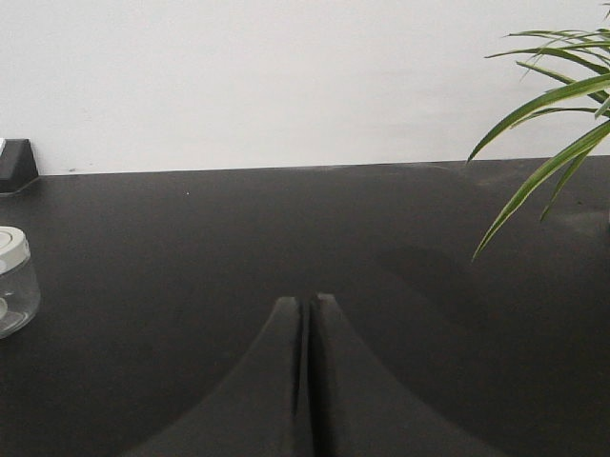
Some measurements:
- Does the spot at (273, 247) appear deeper in the image than the spot at (265, 352)? Return a boolean.
- true
- Range to the spot at (48, 138)? Measure in cm. Reply in plain English.
- It's 81.0 centimetres away.
- Tell me: the spot at (143, 57) or the spot at (512, 319), which is nearer the camera? Reply in plain English.
- The spot at (512, 319) is closest.
- Estimate how far from the lens the spot at (120, 180) is. Measure in cm. Reply in plain English.
- I'd estimate 79.6 centimetres.
- Let me know the depth of the spot at (241, 149). Measure in cm. Reply in plain English.
- I'd say 84.9 centimetres.
- Between the spot at (273, 247) and the spot at (143, 57), what's the distance? Measure in cm. Reply in plain English.
- Approximately 42.8 centimetres.
- Judging from the image, how far is the spot at (512, 319) from the spot at (120, 180)? Measure in cm. Reply in plain English.
- About 64.6 centimetres, straight-line.
